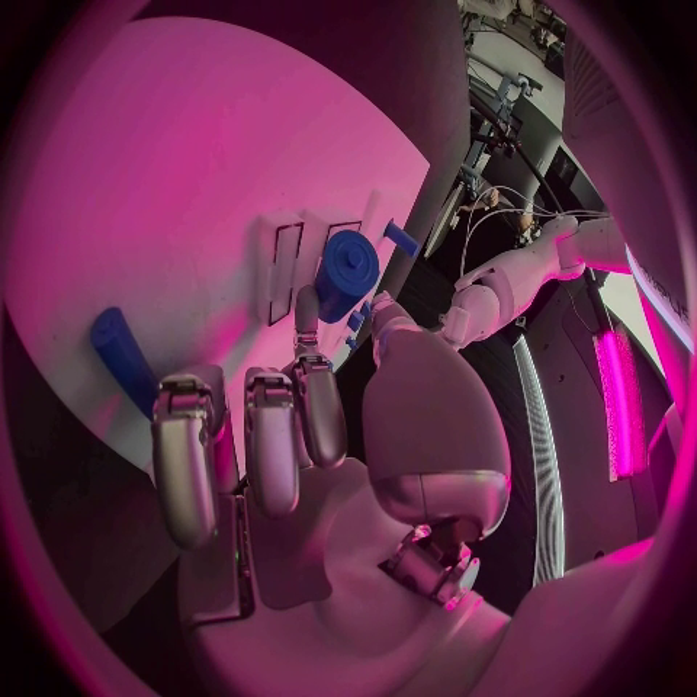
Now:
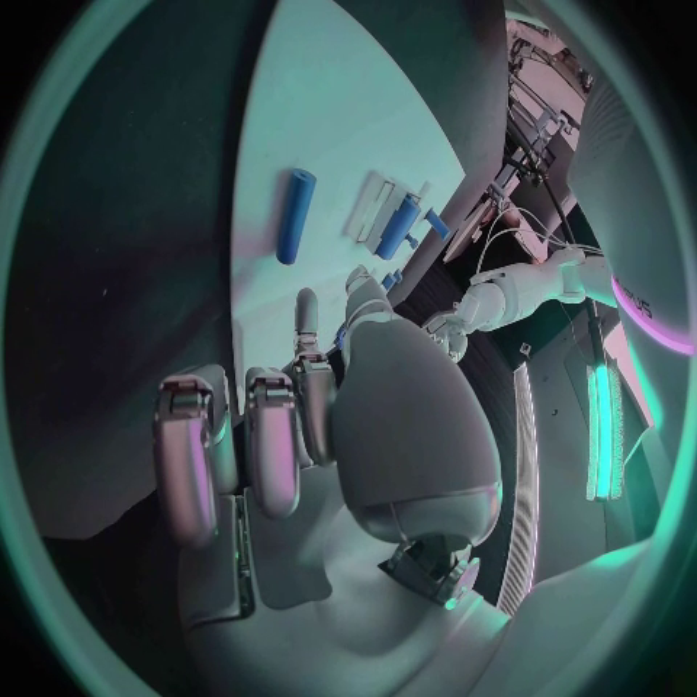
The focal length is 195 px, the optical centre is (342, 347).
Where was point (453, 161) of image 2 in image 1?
[412, 154]
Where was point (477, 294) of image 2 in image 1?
[464, 303]
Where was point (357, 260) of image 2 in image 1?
hidden
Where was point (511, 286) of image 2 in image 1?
[503, 282]
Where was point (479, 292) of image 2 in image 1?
[467, 300]
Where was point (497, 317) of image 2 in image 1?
[492, 323]
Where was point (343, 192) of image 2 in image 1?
[217, 280]
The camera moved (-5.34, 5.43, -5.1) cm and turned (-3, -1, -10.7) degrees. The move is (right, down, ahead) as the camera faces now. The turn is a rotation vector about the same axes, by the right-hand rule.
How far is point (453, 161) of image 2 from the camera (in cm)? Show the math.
Same point in image 1: (412, 154)
Lens distortion: too large to triangulate
Depth by eye ~ 20.3 cm
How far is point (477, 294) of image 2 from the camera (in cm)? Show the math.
Same point in image 1: (464, 303)
Lens distortion: too large to triangulate
Depth by eye ~ 35.5 cm
